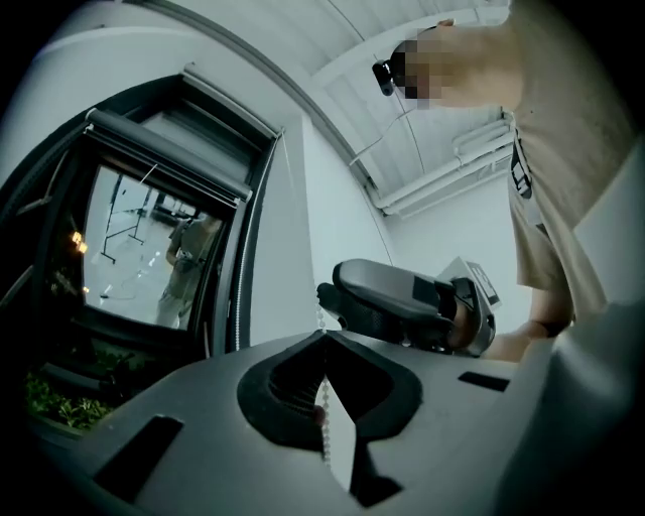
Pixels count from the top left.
Operator: How far from the camera would you say pixel 408,355 is (millimeters)?
Robot: I'd estimate 63 millimeters.
Operator: Which is nearer in depth, pixel 336,198 or pixel 239,263?
Robot: Pretty sure it's pixel 239,263.
Operator: Judging by depth only, is pixel 206,321 nearer to the viewer than pixel 388,162? Yes or no?
Robot: yes
Operator: Estimate how far from the lens pixel 458,324 is. Use millimeters.
Robot: About 104 millimeters from the camera.
Operator: Tell me the distance from the viewpoint to pixel 256,260. Use millimeters.
Robot: That's 437 millimeters.
Operator: Estimate the distance that separates pixel 256,260 and pixel 388,162. Use millimeters.
Robot: 1758 millimeters or so.
